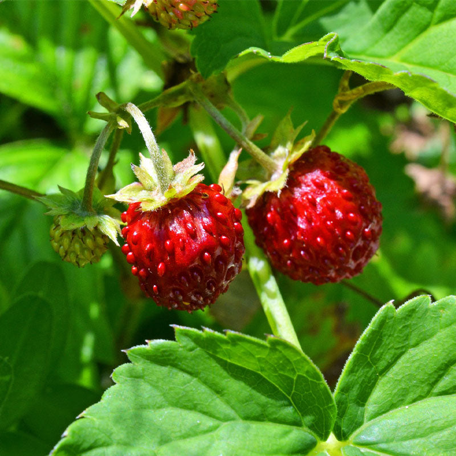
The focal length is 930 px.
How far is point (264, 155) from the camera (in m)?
0.105
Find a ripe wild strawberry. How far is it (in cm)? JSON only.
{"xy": [181, 237], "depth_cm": 9.6}
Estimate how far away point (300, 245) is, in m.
0.105
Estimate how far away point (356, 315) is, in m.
0.149
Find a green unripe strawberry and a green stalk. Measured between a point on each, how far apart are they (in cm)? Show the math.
Green unripe strawberry: at (81, 226), depth ≈ 9.8 cm
Green stalk: at (269, 290), depth ≈ 10.8 cm
Difference across the image ≈ 2.2 cm
Depth difference = 10.8 - 9.8 = 1.0 cm
Total distance = √(difference across the image² + depth difference²) = √(2.2² + 1.0²) = 2.4 cm
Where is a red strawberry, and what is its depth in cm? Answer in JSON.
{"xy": [319, 219], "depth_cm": 10.4}
